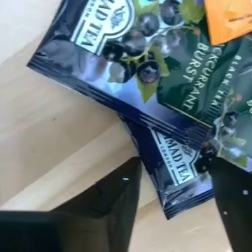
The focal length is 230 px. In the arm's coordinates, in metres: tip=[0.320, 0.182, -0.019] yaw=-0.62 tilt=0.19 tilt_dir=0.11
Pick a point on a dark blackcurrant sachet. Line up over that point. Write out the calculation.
Dark blackcurrant sachet: pixel (217, 133)
Going straight down, the gripper lands at: (169, 167)
Error right in the image ≈ 0.014 m
Error up in the image ≈ 0.021 m
Image right, in the arm's axes = (cos(yaw), sin(yaw)) = (cos(-0.62), sin(-0.62)) = (0.814, -0.581)
Image up, in the arm's axes = (-sin(yaw), cos(yaw)) = (0.581, 0.814)
Move = error right × image right + error up × image up = 0.014 × (0.814, -0.581) + 0.021 × (0.581, 0.814) = (0.024, 0.009) m
Goal = tip + move = (0.320, 0.182) + (0.024, 0.009) = (0.344, 0.191) m
Length of the move = √(0.024² + 0.009²) = 0.026 m
Lined up to begin with (within 0.02 m)? 0.026 ≥ 0.02, so no
